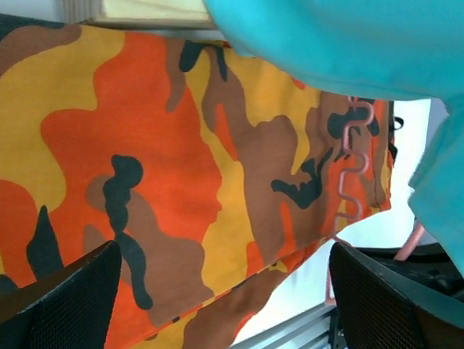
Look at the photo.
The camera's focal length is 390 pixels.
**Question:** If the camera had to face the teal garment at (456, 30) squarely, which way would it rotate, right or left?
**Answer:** right

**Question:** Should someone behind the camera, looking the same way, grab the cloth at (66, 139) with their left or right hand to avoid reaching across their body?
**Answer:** left

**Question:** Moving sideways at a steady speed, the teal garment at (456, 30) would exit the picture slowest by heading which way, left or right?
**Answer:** left

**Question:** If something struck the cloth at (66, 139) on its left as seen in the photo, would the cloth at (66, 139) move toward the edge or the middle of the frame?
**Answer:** the middle

